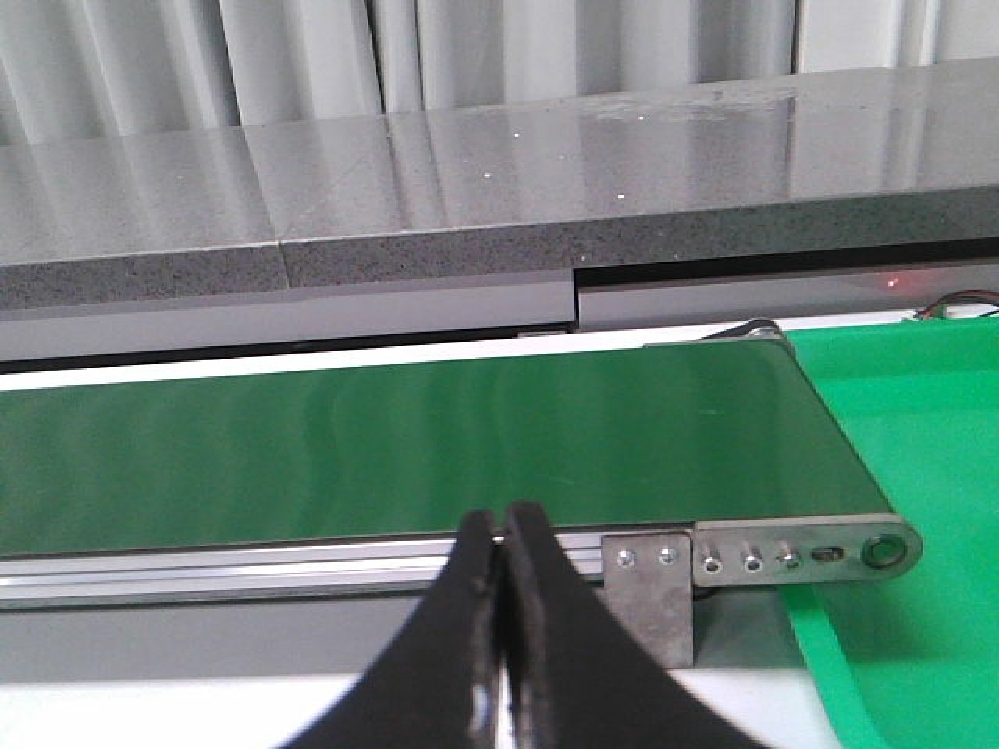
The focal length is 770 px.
How deep is the green tray at pixel x=923, y=451 relative to the fingertips, in the gripper's pointing direction (centimeters)?
=> About 29.0 cm
does the tool need to go right to center on the green tray at pixel x=923, y=451
=> Yes
